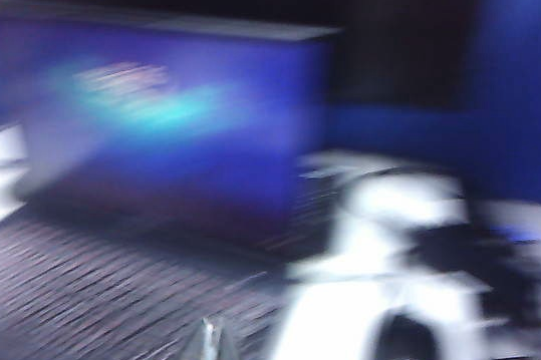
Distance from the fingertips to the laptop seen at (x=170, y=124): 31.3 centimetres.
